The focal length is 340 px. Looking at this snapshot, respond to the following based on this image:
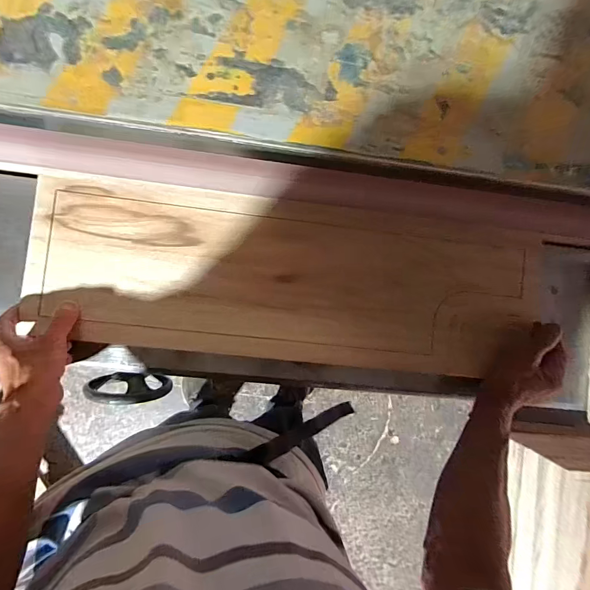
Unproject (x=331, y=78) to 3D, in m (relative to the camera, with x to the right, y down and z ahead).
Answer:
(0.034, -0.202, 0.321)

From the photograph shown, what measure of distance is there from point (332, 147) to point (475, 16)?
19.5 cm

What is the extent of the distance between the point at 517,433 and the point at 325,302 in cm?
115.2

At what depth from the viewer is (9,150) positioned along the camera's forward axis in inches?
15.33

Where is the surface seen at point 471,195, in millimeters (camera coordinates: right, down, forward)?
(241, -135, 467)

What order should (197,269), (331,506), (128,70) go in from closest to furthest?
(128,70) < (197,269) < (331,506)

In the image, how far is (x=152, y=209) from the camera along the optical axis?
1.492ft

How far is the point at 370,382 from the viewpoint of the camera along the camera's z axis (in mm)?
500

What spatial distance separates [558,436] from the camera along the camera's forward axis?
3.727 feet

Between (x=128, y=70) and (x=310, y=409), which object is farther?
(x=310, y=409)

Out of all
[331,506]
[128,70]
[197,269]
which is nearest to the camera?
[128,70]

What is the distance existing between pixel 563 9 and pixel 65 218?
0.602 m

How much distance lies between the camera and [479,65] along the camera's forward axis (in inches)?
13.05

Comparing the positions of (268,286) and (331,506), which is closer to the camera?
(268,286)

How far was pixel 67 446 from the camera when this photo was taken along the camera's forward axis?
119.0 centimetres

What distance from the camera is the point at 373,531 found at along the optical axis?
1.223 meters

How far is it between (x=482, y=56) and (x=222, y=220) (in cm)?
33.3

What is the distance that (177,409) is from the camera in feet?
3.894

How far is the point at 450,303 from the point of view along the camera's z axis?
485 millimetres

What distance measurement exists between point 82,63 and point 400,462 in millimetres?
1359

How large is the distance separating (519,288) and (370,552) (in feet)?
3.854

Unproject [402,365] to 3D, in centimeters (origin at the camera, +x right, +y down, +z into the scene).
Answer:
(15.5, 10.1, 49.2)

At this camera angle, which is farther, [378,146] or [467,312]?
[467,312]
